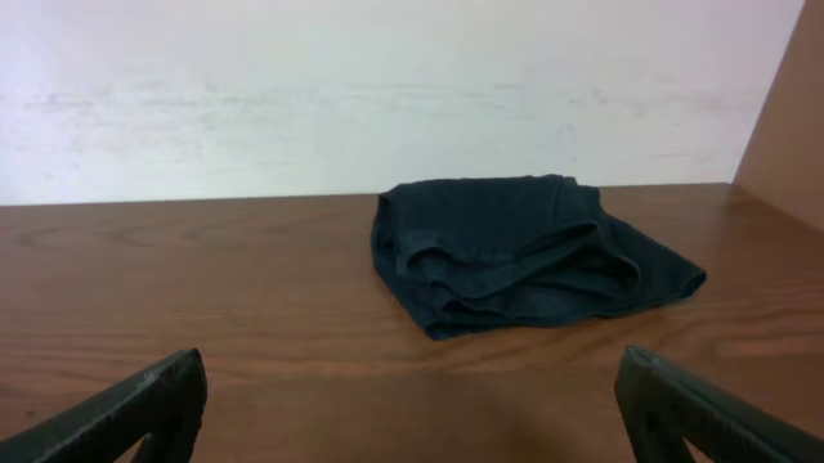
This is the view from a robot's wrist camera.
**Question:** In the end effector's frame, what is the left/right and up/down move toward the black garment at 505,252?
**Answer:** 93 mm right and 119 mm down

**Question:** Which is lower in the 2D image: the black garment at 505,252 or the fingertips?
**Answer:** the fingertips

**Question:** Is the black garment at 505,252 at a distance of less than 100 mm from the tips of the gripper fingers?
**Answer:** no

